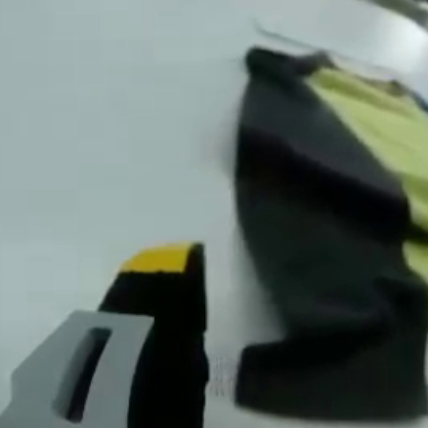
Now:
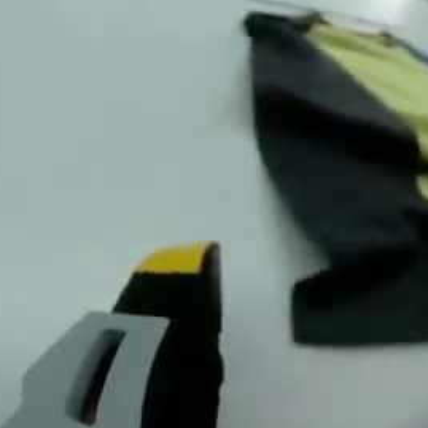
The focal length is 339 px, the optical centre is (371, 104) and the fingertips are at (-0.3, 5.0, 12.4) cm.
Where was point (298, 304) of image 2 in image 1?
[252, 372]
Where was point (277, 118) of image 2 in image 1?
[262, 166]
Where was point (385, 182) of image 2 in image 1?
[368, 247]
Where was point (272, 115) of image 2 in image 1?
[256, 162]
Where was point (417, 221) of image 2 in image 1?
[395, 294]
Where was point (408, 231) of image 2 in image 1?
[381, 305]
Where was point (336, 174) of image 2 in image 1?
[315, 233]
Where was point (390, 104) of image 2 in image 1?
[385, 161]
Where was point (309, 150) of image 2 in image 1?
[289, 205]
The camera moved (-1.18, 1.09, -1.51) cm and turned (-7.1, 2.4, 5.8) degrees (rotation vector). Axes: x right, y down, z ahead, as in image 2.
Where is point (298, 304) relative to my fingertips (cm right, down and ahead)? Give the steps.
In image 1: (252, 372)
Lens distortion: too large to triangulate
Depth ≈ 12.4 cm
Right of the camera ≈ -3.1 cm
Down from the camera ≈ 8.5 cm
From the fingertips = (right, down, depth) - fingertips = (-3.1, 8.5, 12.4) - (-0.3, 5.0, 12.4) = (-2.8, 3.5, 0.0) cm
Would the fingertips close on that exact spot? no
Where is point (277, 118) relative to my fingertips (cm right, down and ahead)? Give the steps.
In image 1: (262, 166)
Lens distortion: too large to triangulate
Depth ≈ 20.6 cm
Right of the camera ≈ -5.9 cm
Down from the camera ≈ 0.9 cm
From the fingertips = (right, down, depth) - fingertips = (-5.9, 0.9, 20.6) - (-0.3, 5.0, 12.4) = (-5.6, -4.1, 8.2) cm
Would the fingertips close on that exact spot? no
